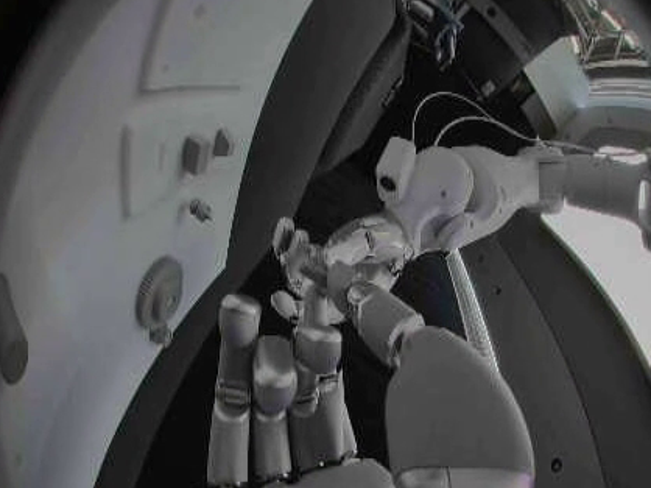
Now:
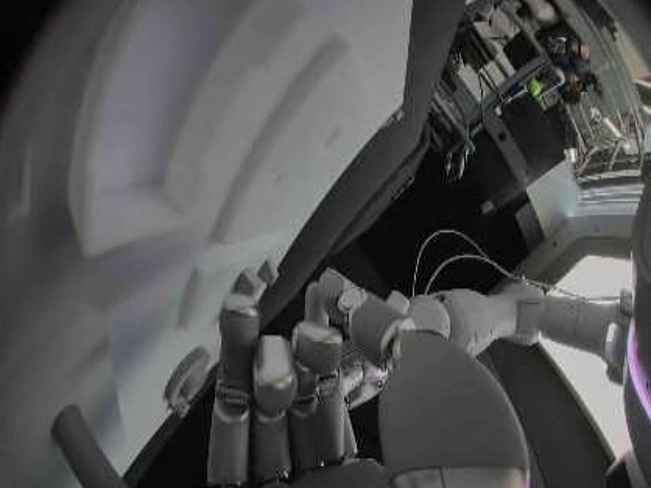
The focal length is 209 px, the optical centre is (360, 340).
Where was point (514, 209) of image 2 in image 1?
[519, 98]
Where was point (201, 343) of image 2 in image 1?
[167, 253]
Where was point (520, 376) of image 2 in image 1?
[544, 276]
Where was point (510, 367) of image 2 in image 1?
[532, 267]
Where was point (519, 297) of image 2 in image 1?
[539, 157]
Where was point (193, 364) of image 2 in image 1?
[159, 273]
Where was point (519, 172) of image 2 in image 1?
[517, 47]
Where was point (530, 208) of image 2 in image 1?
[536, 99]
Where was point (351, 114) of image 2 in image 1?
out of view
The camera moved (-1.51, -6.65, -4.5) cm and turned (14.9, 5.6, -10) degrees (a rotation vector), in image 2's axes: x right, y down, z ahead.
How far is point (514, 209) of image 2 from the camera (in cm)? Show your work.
Match in image 1: (519, 98)
Lens distortion: too large to triangulate
Depth by eye: about 225.3 cm
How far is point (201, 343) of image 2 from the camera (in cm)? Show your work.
Match in image 1: (167, 253)
Lens distortion: too large to triangulate
Depth by eye: about 19.0 cm
